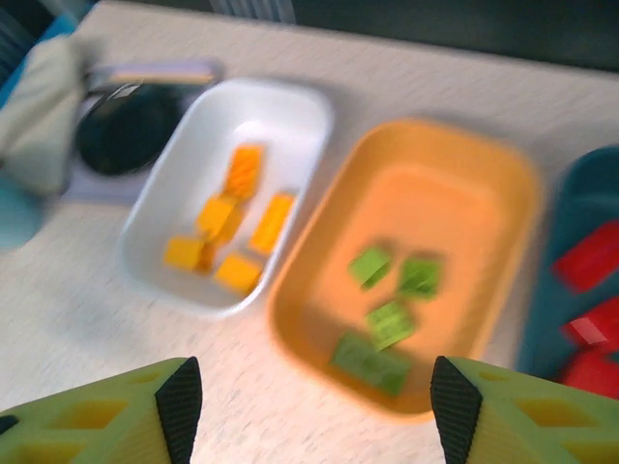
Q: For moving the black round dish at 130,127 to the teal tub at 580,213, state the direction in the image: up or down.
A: Down.
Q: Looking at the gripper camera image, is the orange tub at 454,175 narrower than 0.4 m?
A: Yes.
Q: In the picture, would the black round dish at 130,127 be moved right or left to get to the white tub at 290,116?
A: Right.
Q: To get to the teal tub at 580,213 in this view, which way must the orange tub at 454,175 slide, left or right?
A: Right.
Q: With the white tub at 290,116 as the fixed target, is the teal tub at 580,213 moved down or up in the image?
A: Up.
